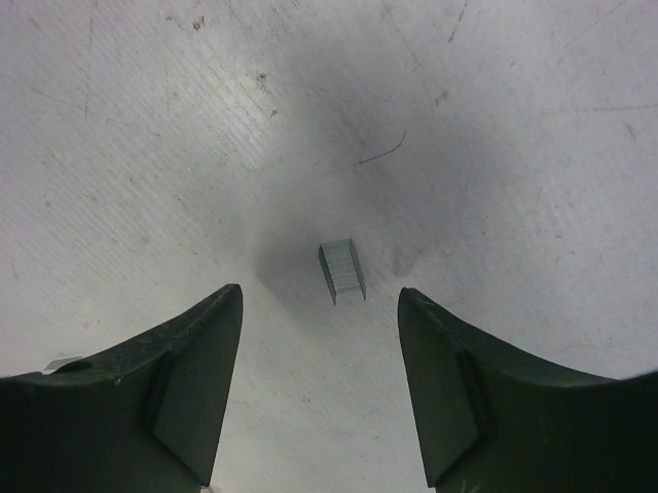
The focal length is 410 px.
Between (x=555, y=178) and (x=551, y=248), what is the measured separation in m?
0.027

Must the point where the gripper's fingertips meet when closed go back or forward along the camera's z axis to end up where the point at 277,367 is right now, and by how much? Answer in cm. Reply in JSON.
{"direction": "forward", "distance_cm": 3.8}

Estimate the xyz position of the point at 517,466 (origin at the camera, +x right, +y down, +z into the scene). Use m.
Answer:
(0.030, 0.035, 0.064)

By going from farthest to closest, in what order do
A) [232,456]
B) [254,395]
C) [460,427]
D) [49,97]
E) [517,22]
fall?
[232,456]
[254,395]
[49,97]
[517,22]
[460,427]

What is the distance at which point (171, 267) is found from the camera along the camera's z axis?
16.5cm

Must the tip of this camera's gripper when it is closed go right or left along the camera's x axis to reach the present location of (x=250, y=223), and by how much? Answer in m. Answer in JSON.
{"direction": "left", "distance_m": 0.026}

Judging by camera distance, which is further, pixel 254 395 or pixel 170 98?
pixel 254 395

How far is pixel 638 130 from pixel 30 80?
0.646ft

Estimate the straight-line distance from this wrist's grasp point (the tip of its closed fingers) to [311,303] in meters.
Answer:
0.019

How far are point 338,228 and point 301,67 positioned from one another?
0.056 meters

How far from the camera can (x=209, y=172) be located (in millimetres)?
144

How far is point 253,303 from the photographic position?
0.170 meters

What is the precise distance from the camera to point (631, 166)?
12.9 centimetres

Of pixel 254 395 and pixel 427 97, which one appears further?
pixel 254 395

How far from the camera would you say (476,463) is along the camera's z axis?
2.98 inches

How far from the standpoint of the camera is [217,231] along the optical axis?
155 mm

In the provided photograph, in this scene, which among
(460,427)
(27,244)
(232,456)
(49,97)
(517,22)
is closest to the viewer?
(460,427)

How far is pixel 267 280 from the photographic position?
0.164 m

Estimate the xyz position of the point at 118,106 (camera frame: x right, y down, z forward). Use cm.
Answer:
(-7.0, -4.7, 13.5)

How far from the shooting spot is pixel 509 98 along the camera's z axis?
0.123 meters

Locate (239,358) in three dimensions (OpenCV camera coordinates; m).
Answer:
(-0.041, 0.053, 0.187)

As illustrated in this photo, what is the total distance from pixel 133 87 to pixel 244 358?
0.396 feet

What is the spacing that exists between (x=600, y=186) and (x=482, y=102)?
0.050m

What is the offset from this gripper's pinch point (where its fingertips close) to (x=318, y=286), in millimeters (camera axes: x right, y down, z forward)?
(-1, -2, 14)

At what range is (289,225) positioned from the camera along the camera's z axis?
15.1 centimetres

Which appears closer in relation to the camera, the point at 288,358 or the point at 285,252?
the point at 285,252

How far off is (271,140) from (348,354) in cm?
9.8
